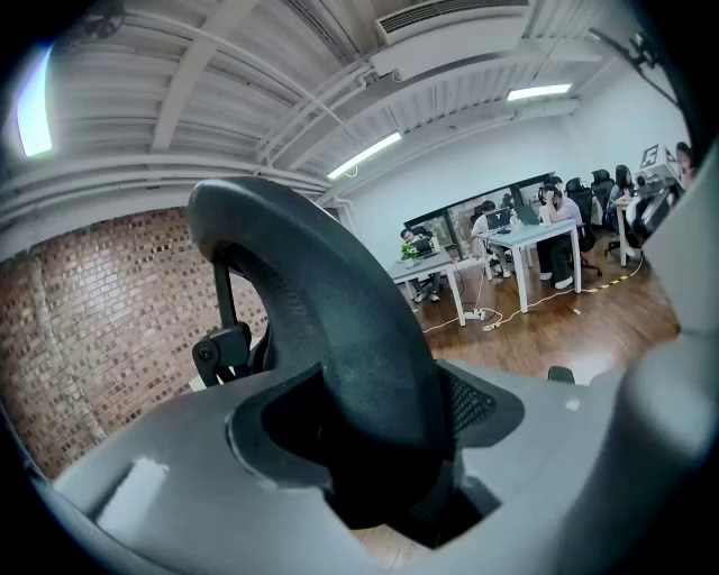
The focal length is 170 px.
**Question:** Work out how far point <298, 267> is from the camera's viewpoint.
**Answer:** 7.1cm

**Question:** Give me the range from the camera to point <329, 384>.
**Answer:** 7.3cm

**Question:** Kindly provide the distance between point <354, 361> and point <357, 371>.
**Answer:** 0.5cm

**Question:** Determine whether point <361, 319> is located at a distance greater than 4cm from the camera. Write 1 for yes and 0 for no.
**Answer:** 1

**Question:** Point <408, 348> is how far from point <329, 384>?
**Answer:** 4.1cm

**Question:** Estimate depth: point <354, 361>.
**Answer:** 6.8cm

**Question:** Give me the range from the camera to point <357, 371>.
**Answer:** 6.8cm

